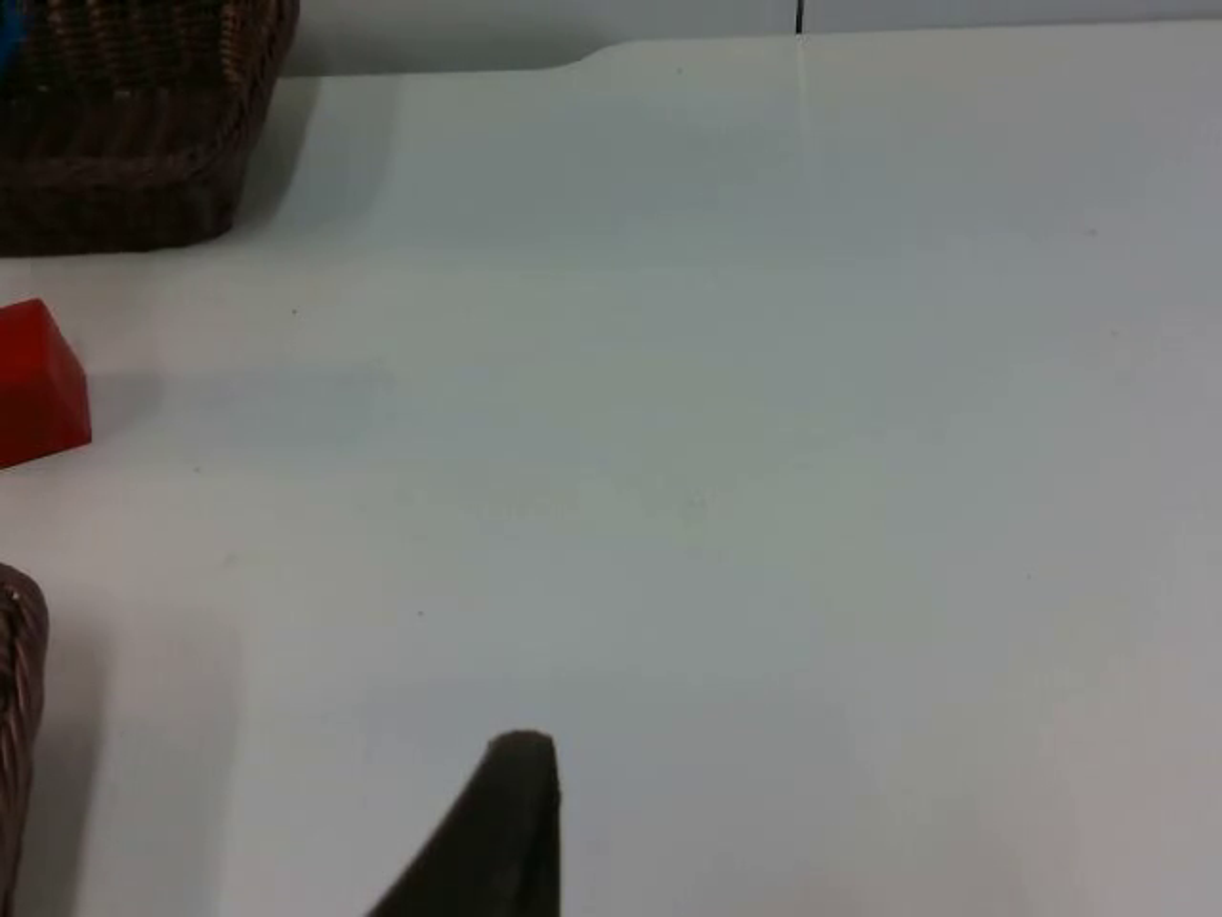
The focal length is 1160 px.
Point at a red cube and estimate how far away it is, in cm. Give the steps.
Position in the image: (41, 381)
Edges: (45, 304), (45, 455)
Apparent span = 455 - 304 = 151 px
Actual span ≈ 6.7 cm
Distance from the camera = focal length * actual span / apparent span = 1160 * 6.7 / 151 = 51.5 cm
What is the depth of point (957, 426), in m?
0.515
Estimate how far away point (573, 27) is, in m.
0.724
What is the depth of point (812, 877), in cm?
39.0
